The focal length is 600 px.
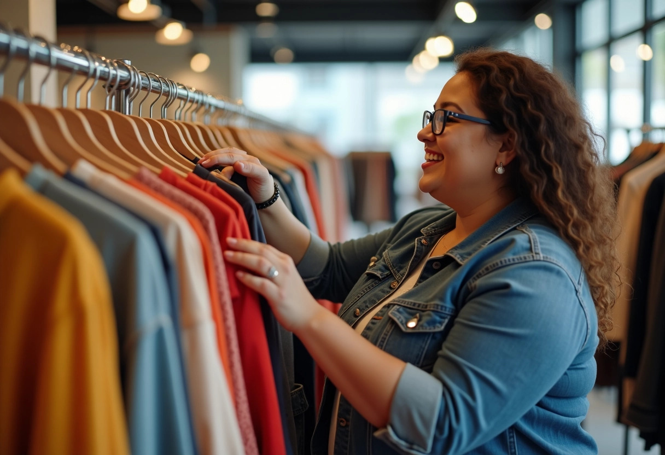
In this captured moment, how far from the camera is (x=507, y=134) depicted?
1.52m

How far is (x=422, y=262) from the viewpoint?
1.70 m

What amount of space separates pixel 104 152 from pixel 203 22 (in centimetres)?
902

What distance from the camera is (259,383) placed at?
3.89 feet

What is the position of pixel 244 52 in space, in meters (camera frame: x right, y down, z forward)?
(-1.62, -3.24, 11.16)

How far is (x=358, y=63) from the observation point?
13.4 m

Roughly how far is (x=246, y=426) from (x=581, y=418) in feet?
2.89

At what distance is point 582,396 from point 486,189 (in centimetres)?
56

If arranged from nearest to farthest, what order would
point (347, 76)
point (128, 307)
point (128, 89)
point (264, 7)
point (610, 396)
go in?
point (128, 307) < point (128, 89) < point (610, 396) < point (264, 7) < point (347, 76)

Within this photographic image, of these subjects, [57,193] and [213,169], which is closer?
[57,193]

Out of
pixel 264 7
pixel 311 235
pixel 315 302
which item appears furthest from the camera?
pixel 264 7

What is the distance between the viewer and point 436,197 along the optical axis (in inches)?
61.6

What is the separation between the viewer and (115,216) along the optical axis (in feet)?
2.89

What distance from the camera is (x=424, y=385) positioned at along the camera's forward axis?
3.99ft

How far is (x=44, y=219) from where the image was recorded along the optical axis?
80 cm

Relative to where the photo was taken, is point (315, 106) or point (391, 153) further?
point (315, 106)

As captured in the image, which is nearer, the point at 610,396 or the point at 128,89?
the point at 128,89

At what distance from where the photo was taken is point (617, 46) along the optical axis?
7.03 m

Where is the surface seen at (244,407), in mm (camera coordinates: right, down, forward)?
(-159, 324, 1086)

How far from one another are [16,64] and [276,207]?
3.72m

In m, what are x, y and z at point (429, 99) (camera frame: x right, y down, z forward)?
(2.26, -2.99, 14.07)

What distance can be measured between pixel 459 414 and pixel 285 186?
102cm

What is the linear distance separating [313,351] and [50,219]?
63cm
